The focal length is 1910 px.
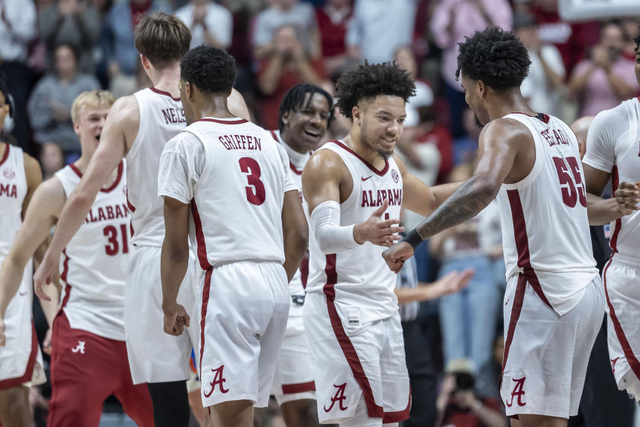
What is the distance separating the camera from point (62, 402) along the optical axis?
12.1m

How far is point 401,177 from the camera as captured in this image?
39.1ft

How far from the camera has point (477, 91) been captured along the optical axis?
10402mm

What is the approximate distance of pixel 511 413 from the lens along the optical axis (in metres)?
9.82

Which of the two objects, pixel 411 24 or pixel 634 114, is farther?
pixel 411 24

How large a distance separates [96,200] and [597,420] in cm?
367

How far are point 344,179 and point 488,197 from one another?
6.58ft

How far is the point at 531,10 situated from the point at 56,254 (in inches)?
629

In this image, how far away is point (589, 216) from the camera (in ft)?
35.8

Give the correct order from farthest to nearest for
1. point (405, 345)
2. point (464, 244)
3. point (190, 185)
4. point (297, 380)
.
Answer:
point (464, 244) → point (405, 345) → point (297, 380) → point (190, 185)

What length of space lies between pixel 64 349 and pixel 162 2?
1485 cm

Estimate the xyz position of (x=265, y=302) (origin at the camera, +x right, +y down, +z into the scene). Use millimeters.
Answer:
(-287, 465, 10026)

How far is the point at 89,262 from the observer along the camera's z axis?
41.6 ft

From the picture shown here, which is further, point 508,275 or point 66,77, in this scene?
point 66,77

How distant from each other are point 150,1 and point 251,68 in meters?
1.72

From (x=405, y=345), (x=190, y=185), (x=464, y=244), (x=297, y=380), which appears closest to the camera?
(x=190, y=185)

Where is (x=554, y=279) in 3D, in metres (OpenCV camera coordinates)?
(1.21, 0.34, 9.84)

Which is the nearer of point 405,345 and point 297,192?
point 297,192

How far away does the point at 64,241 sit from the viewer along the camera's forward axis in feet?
37.7

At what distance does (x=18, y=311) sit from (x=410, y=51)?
11.5m

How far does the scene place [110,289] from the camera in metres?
12.6

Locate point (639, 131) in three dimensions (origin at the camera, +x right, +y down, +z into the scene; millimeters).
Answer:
(1888, -484, 11277)

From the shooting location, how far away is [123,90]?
25.0 metres
